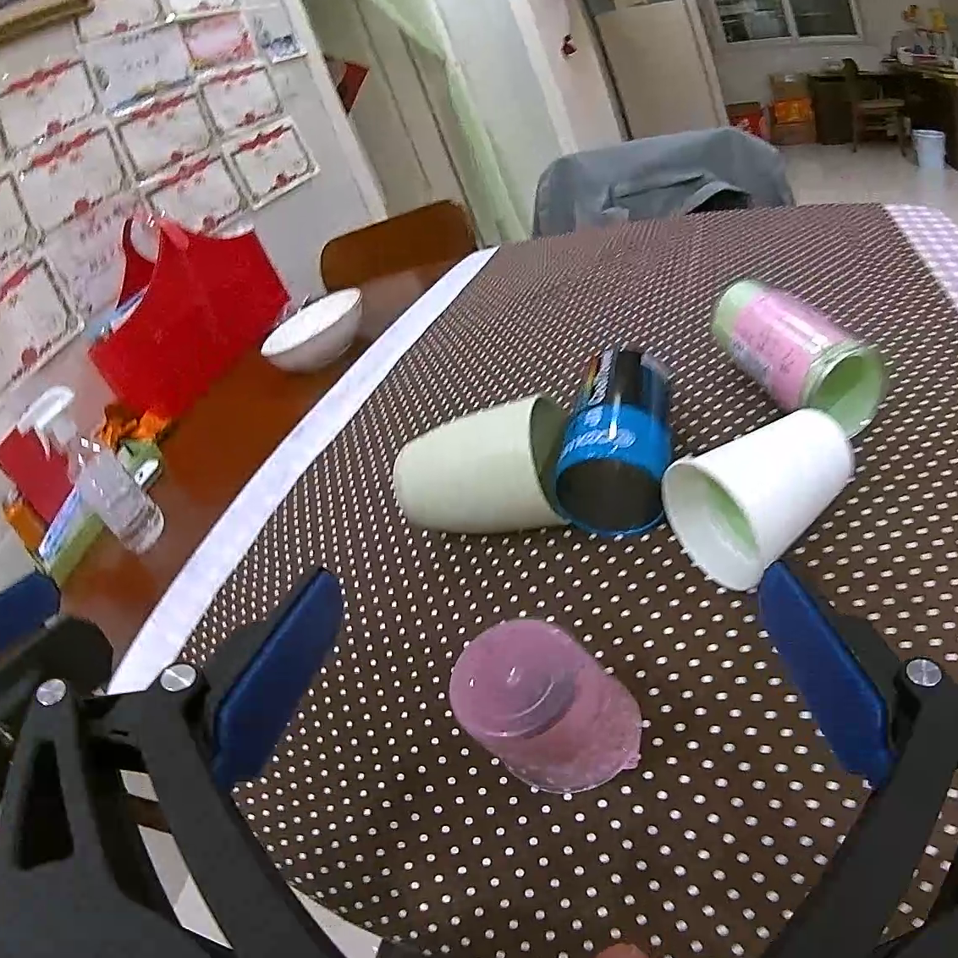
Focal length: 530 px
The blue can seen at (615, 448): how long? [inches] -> Approx. 4.7 in.
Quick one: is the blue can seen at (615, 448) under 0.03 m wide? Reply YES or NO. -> NO.
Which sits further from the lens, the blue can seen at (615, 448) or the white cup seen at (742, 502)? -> The blue can.
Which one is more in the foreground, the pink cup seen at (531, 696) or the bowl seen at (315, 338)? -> The pink cup.
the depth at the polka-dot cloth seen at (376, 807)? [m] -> Approx. 0.196 m.
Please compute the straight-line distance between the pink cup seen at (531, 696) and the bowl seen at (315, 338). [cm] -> Approx. 59.6 cm.
